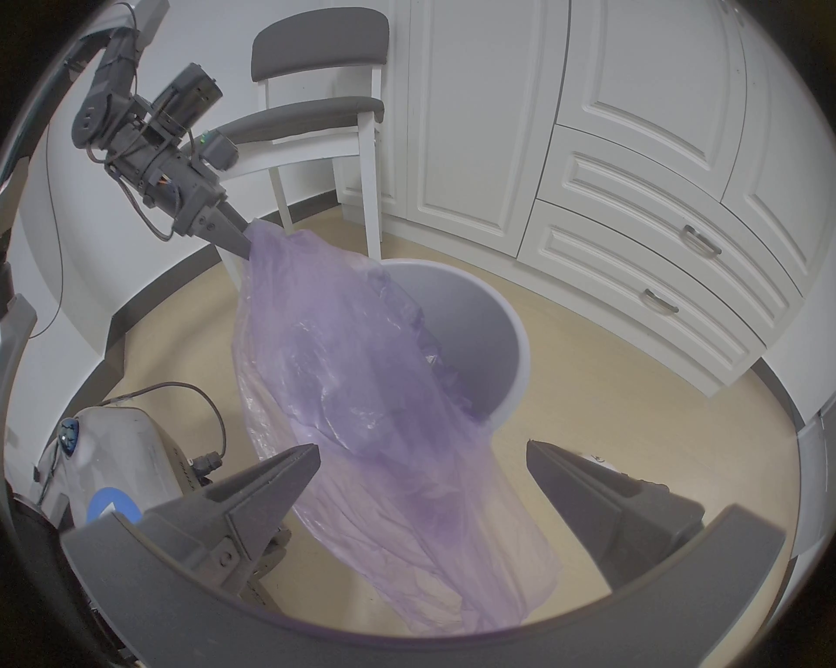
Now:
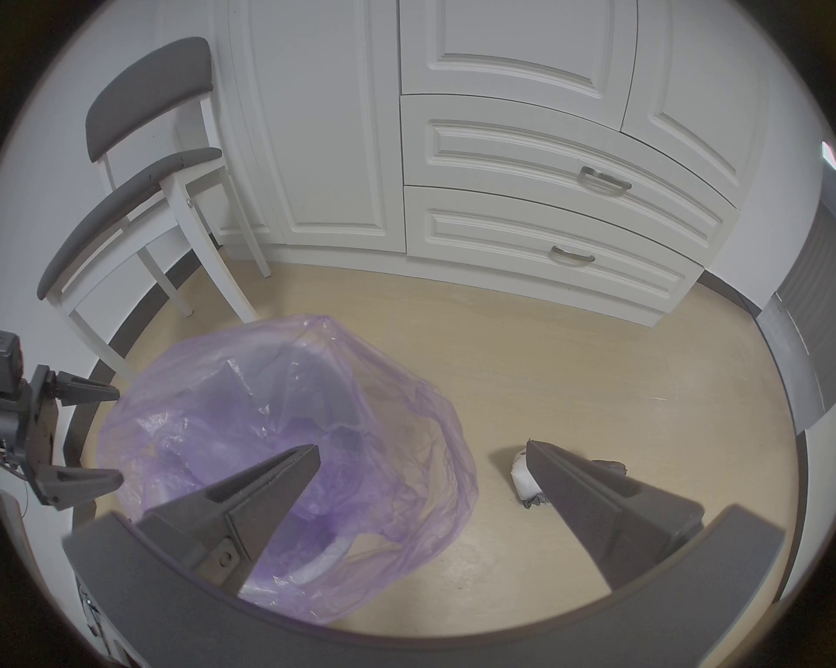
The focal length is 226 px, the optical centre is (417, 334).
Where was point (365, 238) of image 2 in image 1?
[483, 234]
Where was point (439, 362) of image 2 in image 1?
hidden
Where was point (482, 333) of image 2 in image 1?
[565, 347]
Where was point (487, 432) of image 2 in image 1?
[554, 430]
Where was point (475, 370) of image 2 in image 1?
[554, 375]
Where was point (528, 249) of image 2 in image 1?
[624, 285]
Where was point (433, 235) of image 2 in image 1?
[546, 248]
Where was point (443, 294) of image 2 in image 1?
[537, 304]
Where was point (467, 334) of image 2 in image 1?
[553, 343]
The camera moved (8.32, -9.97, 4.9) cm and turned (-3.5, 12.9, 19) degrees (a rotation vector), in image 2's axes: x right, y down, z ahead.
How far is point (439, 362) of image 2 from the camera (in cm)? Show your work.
Same point in image 1: hidden, so can't triangulate
Estimated depth ≈ 47.1 cm
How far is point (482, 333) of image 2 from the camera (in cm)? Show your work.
Same point in image 1: (565, 347)
Lens distortion: too large to triangulate
Estimated depth ≈ 51.7 cm
